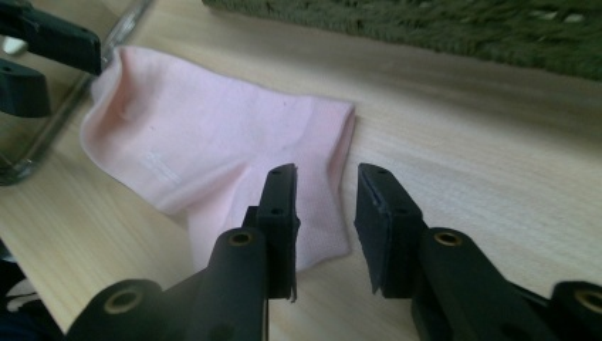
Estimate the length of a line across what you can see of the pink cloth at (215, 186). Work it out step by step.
True size ~ 9.6 cm
Opposite edges: (195, 263), (244, 81)
Size in pixels = sqrt((244 - 195)**2 + (263 - 81)**2) = 188 px
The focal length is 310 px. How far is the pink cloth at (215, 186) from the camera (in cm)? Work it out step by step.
Distance = focal length * true size / size in pixels = 310 * 9.6 / 188 = 15.8 cm
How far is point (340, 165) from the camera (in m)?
0.123
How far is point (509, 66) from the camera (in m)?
0.118
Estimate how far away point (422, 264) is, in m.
0.066
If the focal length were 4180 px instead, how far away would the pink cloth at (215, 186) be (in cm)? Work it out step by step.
Distance = focal length * true size / size in pixels = 4180 * 9.6 / 188 = 213.4 cm
